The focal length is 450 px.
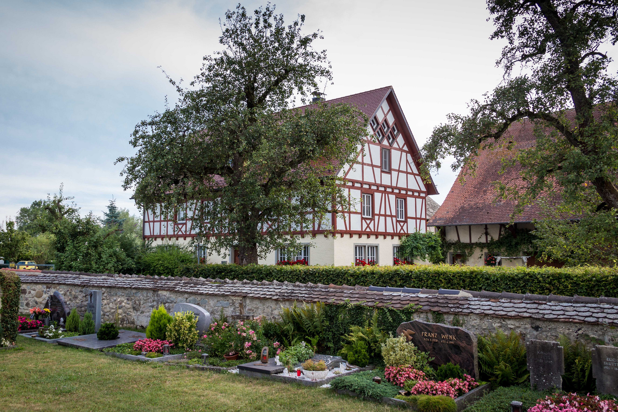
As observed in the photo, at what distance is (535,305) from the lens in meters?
7.73

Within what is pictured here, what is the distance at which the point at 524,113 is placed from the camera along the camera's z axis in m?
13.0

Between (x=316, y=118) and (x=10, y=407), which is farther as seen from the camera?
(x=316, y=118)

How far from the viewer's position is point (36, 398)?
6938 mm

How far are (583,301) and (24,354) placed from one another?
1124 centimetres

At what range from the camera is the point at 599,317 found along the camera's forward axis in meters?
6.91

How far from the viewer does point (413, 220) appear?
25062 mm

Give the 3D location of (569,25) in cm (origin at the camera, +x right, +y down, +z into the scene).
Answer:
(697, -483, 1207)

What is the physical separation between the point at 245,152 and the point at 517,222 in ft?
45.9

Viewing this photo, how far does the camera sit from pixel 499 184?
1380 centimetres

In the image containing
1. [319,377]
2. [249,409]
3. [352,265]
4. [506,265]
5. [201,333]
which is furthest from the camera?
[506,265]

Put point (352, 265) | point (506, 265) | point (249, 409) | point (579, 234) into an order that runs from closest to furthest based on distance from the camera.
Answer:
point (249, 409)
point (579, 234)
point (352, 265)
point (506, 265)

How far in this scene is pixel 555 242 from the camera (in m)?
15.2

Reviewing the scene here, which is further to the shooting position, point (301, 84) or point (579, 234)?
point (301, 84)

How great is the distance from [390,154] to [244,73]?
10.1 meters

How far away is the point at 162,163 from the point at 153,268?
270 inches

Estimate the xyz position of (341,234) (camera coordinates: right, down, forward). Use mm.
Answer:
(1481, 1288, 20703)

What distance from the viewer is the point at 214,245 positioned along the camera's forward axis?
17.8m

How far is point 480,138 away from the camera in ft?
45.7

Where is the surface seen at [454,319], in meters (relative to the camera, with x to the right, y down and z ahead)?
(2.65, 2.05, 8.17)

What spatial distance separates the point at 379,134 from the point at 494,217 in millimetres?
7160

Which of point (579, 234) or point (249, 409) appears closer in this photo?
point (249, 409)

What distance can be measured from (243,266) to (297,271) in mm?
2372
